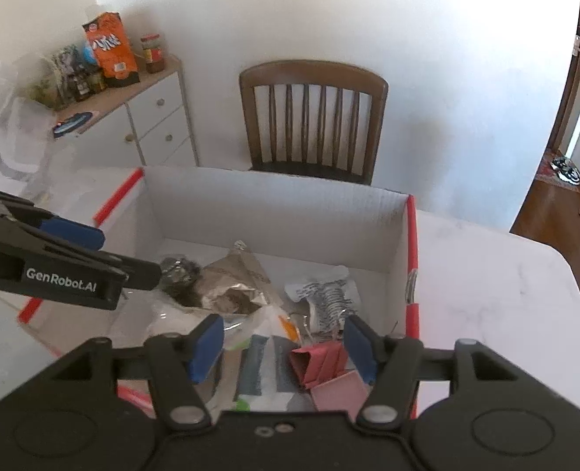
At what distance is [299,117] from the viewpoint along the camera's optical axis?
102.3 centimetres

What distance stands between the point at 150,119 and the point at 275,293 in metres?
0.846

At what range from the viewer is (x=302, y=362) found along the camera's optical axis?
235 mm

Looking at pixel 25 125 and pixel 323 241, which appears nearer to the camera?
pixel 323 241

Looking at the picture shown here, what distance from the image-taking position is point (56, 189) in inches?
18.56

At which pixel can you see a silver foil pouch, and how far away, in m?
(240, 283), 0.284 m

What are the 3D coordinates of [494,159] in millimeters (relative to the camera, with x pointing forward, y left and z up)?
(926, -693, 263)

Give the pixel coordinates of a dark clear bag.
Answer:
(178, 272)

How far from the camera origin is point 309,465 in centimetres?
4.3

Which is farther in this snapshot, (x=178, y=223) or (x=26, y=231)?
(x=178, y=223)

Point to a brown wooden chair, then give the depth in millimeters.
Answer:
[314,121], 1021 millimeters

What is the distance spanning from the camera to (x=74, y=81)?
775 millimetres

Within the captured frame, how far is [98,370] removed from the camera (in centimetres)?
6.5

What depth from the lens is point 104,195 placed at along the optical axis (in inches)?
18.24

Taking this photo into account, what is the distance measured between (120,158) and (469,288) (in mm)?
876

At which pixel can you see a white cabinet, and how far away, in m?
(148, 125), 0.896 m

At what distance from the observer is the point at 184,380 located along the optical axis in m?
0.067

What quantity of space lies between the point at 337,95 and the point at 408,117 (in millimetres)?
235

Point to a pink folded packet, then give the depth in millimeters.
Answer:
(323,362), 236 millimeters

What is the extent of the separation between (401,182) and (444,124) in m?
0.271

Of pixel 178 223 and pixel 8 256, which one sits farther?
pixel 178 223

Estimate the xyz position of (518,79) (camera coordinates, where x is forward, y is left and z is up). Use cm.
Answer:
(71.8, -68.6, 47.5)
